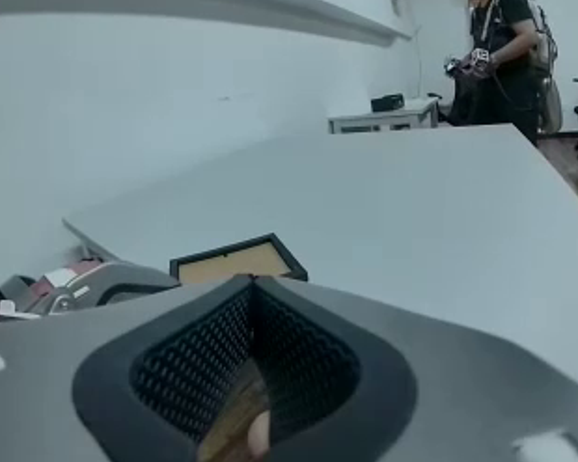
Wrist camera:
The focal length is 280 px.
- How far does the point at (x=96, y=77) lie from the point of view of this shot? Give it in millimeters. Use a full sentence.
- The camera sees the point at (x=96, y=77) at a depth of 611 millimeters.
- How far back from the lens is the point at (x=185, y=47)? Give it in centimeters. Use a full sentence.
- From the lens, the point at (x=185, y=47) is about 80.8 centimeters away.
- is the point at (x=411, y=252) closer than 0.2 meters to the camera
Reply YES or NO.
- NO
